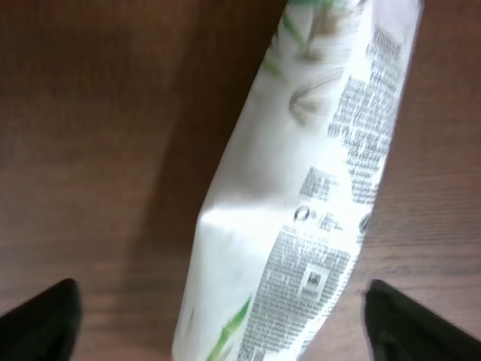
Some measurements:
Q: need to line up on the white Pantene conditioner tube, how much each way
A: 0.8 in right, 0.9 in up
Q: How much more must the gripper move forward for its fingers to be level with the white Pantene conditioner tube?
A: 0.3 in
